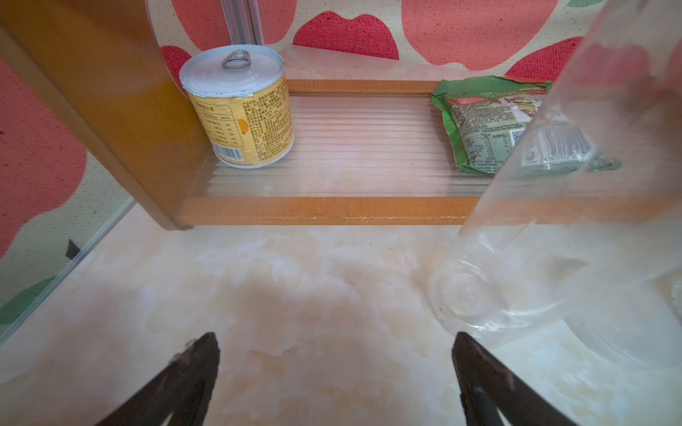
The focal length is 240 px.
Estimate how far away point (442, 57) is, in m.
0.359
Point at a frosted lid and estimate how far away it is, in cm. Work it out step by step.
Position in the image: (252, 68)
Endpoints: (180, 71), (283, 70)
Apparent size = √((283 − 180)² + (71 − 70)²) = 103 px
Physical size ≈ 7.4 cm
Distance from the camera = focal length × physical size / apparent size = 240 × 7.4 / 103 = 17.2 cm
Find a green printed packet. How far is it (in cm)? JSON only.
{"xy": [488, 107], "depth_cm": 22.0}
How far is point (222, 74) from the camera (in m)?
0.173
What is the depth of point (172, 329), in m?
0.146
